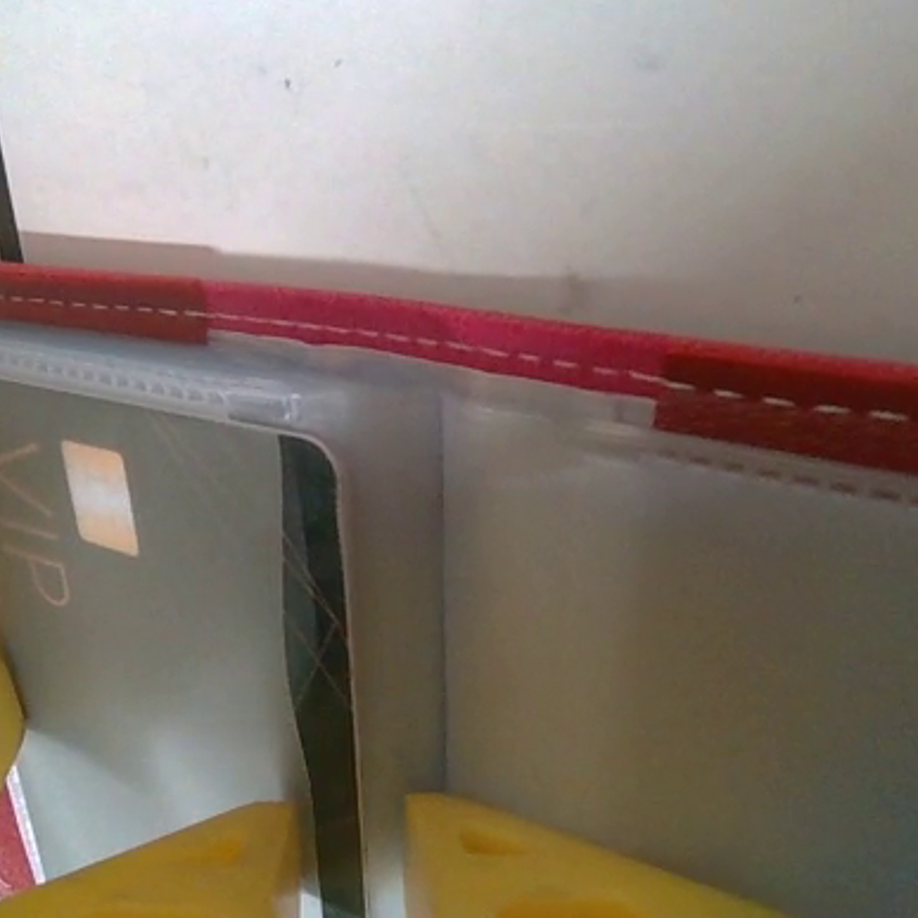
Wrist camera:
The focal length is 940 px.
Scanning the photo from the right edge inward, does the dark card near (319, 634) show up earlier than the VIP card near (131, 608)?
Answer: yes
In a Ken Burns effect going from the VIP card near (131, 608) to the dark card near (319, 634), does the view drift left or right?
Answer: right
